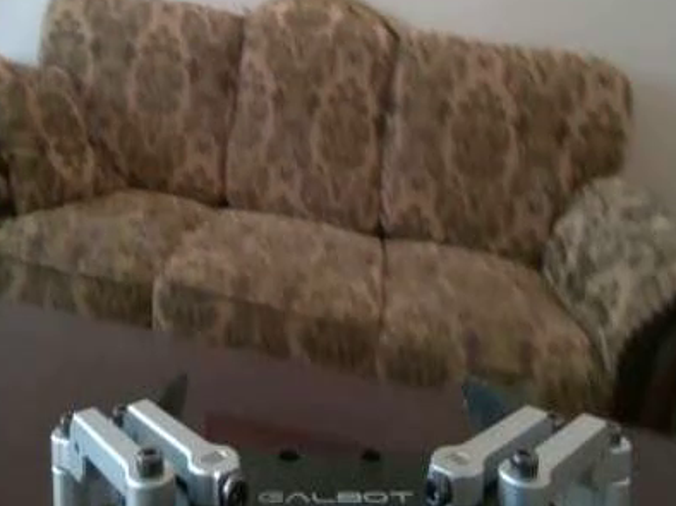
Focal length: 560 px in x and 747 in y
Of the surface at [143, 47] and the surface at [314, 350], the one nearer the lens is the surface at [314, 350].
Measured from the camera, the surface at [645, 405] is 1.36 m away.
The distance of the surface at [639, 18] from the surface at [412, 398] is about 1.68 m.
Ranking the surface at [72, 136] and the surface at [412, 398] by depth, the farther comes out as the surface at [72, 136].
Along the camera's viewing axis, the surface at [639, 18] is 2.08 m out.
